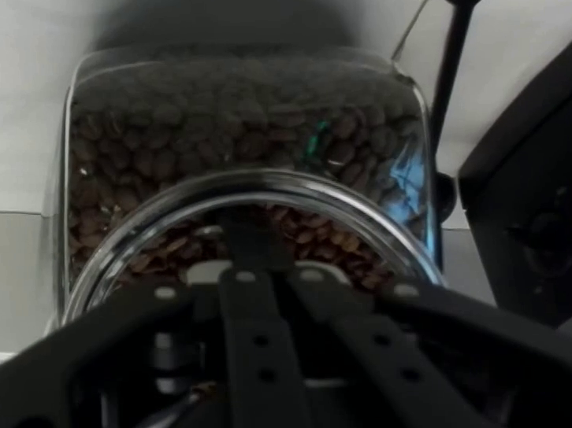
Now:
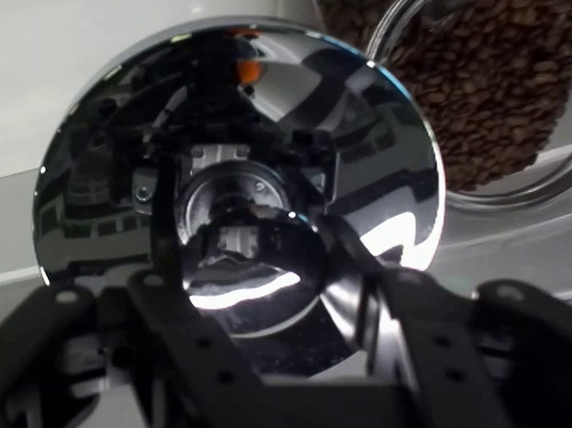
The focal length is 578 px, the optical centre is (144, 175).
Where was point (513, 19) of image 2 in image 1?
[332, 238]
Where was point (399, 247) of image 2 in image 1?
out of view
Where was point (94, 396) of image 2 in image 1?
on the gripper
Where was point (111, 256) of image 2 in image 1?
out of view
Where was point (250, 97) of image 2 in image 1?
out of view
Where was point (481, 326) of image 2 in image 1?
on the gripper
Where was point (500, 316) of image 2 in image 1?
on the gripper
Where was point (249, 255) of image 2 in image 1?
out of view
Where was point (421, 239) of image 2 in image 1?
out of view
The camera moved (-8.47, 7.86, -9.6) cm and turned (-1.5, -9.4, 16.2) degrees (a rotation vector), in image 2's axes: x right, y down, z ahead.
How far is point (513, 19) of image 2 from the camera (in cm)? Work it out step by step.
Match in image 1: (332, 238)
Lens distortion: small
Corrected for the turn = (332, 238) rotated by (1.5, 9.4, -16.2) degrees = (451, 154)
Parallax in y = 154 − 19 = 135 px
Pixels from centre = 154 − 175 = -21 px
Depth = (focal length × move down − pixels from centre × move ahead) ÷ parallax = (578 × 7.86 − (-21) × (-9.6)) ÷ 135 = (4543.08 − 201.6) ÷ 135 = 4341.48 ÷ 135 = 32.2 cm
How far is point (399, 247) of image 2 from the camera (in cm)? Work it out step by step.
Match in image 1: out of view, so can't triangulate
Depth ≈ 18.9 cm
